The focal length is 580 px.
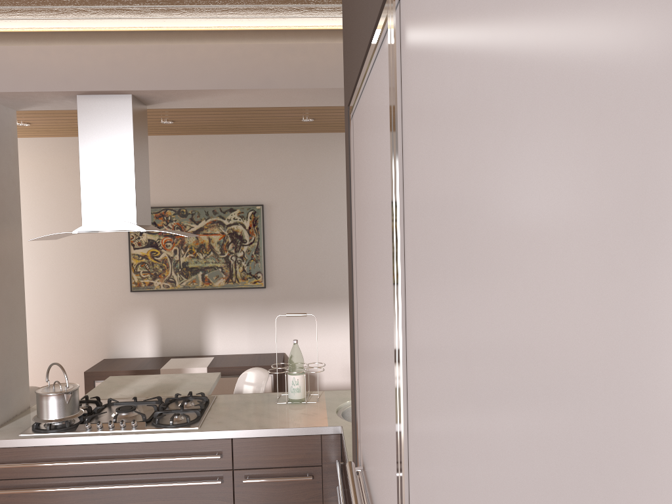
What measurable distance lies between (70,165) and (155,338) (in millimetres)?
1810

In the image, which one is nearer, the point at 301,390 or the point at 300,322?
the point at 301,390

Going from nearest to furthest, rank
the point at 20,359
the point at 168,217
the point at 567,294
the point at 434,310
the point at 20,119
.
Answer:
the point at 567,294 → the point at 434,310 → the point at 20,359 → the point at 20,119 → the point at 168,217

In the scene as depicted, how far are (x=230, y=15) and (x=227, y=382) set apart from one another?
342 cm

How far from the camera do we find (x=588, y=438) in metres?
0.21

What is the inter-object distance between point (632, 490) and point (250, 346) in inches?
219

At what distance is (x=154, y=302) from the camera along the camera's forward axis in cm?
554

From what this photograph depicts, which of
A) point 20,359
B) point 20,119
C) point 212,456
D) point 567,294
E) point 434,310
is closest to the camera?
point 567,294

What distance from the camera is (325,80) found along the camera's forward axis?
2630 millimetres

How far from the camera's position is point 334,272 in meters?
5.62

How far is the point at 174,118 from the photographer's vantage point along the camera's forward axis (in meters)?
4.66

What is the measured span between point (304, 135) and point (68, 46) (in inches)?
123

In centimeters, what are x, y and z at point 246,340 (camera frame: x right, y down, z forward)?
(-86, 86, 560)

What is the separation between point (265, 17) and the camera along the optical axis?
2477 millimetres

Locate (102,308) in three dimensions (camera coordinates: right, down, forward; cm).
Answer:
(-222, 54, 552)

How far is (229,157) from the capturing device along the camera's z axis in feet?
18.1

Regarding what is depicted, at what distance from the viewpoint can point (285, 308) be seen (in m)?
5.61

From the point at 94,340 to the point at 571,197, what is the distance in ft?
19.3

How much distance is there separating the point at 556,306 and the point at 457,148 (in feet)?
0.56

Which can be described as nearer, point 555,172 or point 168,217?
point 555,172

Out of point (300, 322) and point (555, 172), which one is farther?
point (300, 322)

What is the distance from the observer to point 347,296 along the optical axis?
5634mm

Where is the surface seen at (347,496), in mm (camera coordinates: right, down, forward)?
(45, 958, 2281)
